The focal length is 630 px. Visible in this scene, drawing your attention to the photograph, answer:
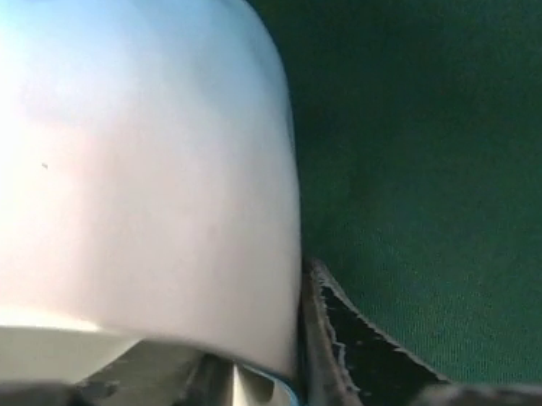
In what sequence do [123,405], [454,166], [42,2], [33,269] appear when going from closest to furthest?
[123,405] < [33,269] < [42,2] < [454,166]

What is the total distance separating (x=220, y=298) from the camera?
0.318 ft

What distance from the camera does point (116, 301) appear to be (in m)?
0.088

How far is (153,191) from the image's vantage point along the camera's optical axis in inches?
3.84

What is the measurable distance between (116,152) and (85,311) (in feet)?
0.083

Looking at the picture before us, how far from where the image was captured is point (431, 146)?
0.544 feet

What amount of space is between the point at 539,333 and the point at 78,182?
0.127 metres

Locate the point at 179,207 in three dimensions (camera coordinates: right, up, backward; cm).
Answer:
(-1.4, -0.1, -9.9)

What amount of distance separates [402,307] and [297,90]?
0.228 ft

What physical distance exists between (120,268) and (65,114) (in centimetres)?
2.7

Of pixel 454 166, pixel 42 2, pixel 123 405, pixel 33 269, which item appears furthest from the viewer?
pixel 454 166

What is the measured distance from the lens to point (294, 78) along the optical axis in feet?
0.591

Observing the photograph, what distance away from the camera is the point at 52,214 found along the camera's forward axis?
0.297 feet

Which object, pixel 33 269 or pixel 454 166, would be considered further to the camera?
pixel 454 166

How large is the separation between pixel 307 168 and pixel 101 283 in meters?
0.104

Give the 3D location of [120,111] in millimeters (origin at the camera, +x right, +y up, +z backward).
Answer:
(-24, 15, -100)

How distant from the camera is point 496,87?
0.155m

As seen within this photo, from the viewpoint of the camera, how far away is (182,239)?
97 mm

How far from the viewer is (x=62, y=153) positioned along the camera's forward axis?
9.5 centimetres

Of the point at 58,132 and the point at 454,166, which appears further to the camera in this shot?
the point at 454,166

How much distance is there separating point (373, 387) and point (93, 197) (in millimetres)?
49

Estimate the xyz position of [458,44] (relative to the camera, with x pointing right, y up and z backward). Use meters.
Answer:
(0.047, 0.040, -0.157)

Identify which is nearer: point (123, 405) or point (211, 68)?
point (123, 405)
